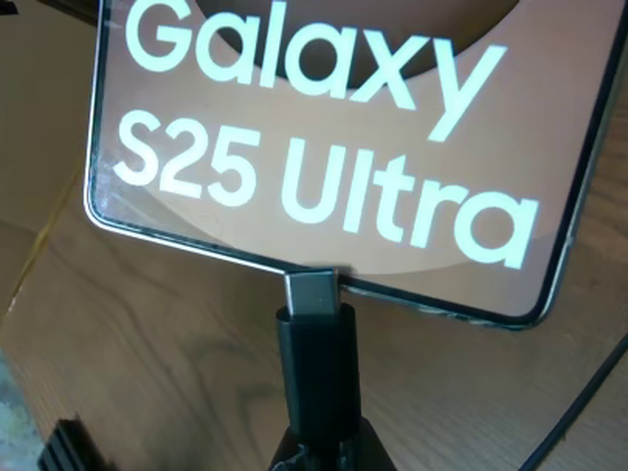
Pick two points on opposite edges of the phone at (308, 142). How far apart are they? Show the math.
Real size ≈ 7.5 cm
Endpoints: (92, 125), (591, 165)
Apparent size = √((591 - 92)² + (165 - 125)²) = 501 px
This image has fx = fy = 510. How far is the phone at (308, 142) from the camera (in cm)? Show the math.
Depth = focal length · real size / apparent size = 510 · 7.5 / 501 = 7.6 cm
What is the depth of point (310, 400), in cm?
8.4
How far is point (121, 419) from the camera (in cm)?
55.0
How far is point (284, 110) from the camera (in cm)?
7.3
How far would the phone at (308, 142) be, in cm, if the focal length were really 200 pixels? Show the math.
Depth = focal length · real size / apparent size = 200 · 7.5 / 501 = 3.0 cm
